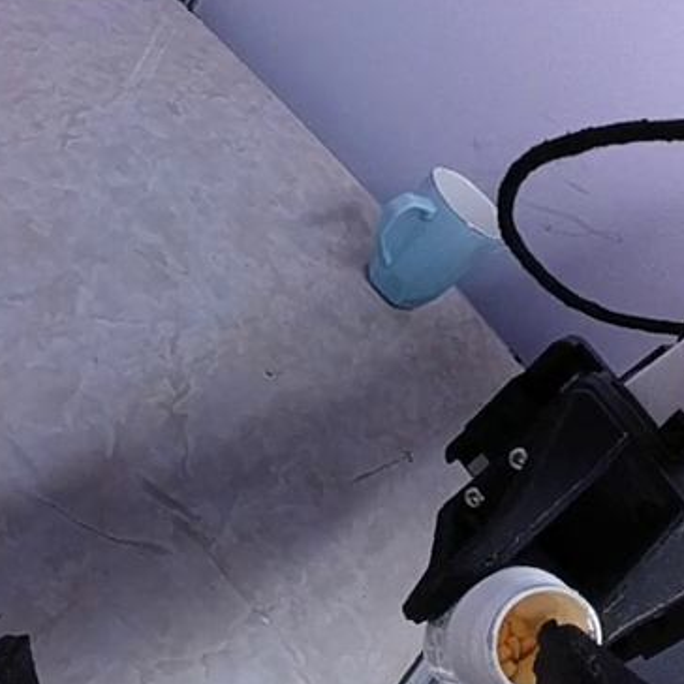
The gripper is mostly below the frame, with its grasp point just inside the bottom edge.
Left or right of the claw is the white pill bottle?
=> right
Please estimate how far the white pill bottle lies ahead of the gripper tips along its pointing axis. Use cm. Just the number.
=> 1.3
